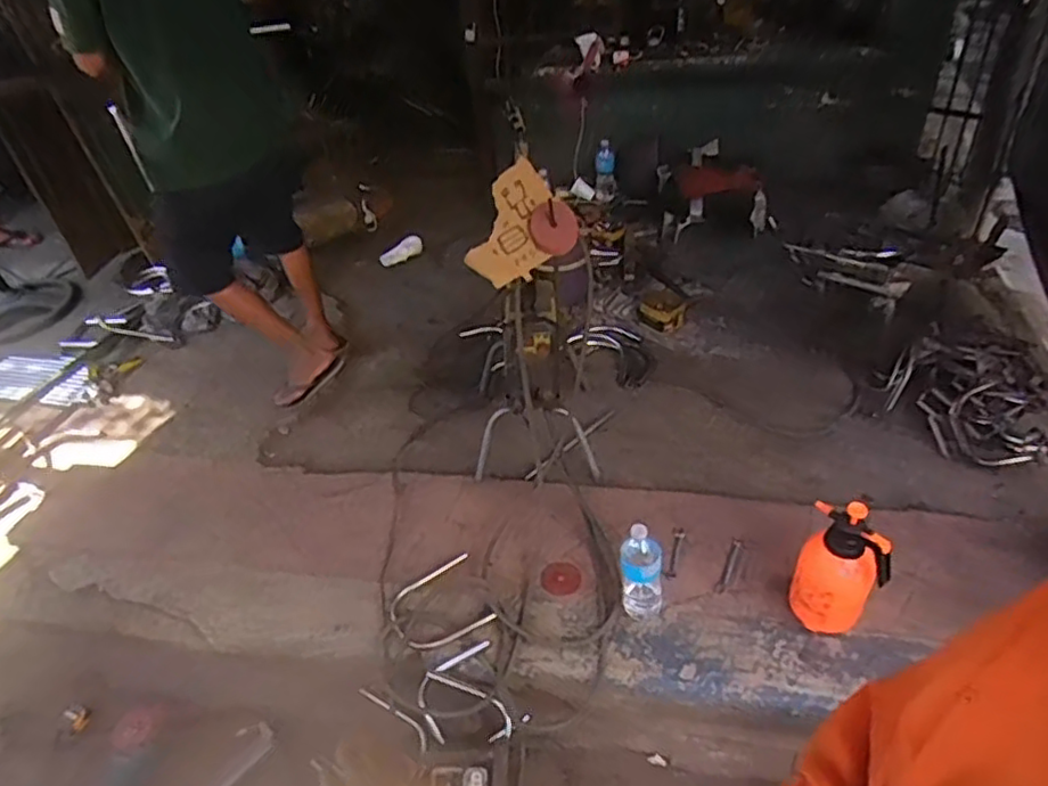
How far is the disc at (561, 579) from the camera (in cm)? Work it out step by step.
Edges: (539, 578), (582, 578)
True size ≈ 9.5 cm
Apparent size = 582 - 539 = 43 px
Focal length ≈ 700 px
Distance from the camera = focal length × true size / apparent size = 700 × 9.5 / 43 = 154.7 cm
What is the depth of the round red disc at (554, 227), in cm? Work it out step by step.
Edges: (554, 197), (554, 257)
True size ≈ 13.2 cm
Apparent size = 257 - 197 = 60 px
Distance from the camera = focal length × true size / apparent size = 700 × 13.2 / 60 = 154.0 cm
